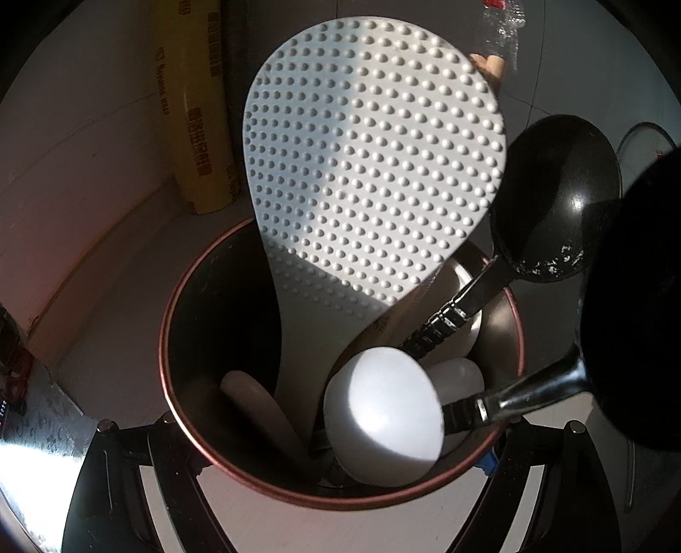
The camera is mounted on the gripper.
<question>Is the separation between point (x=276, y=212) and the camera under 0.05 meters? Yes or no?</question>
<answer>No.</answer>
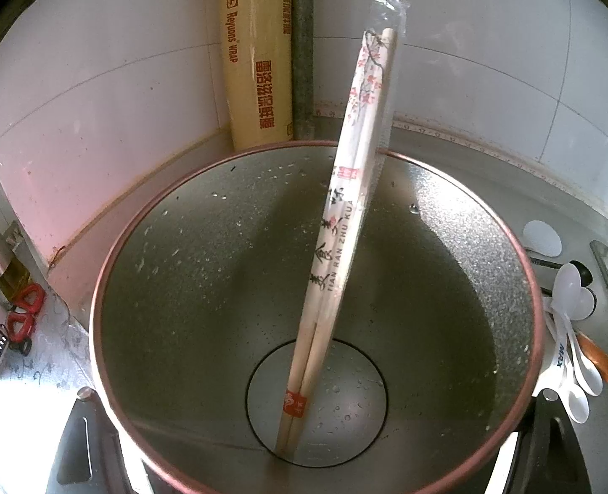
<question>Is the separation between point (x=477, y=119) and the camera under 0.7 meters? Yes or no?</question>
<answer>Yes.</answer>
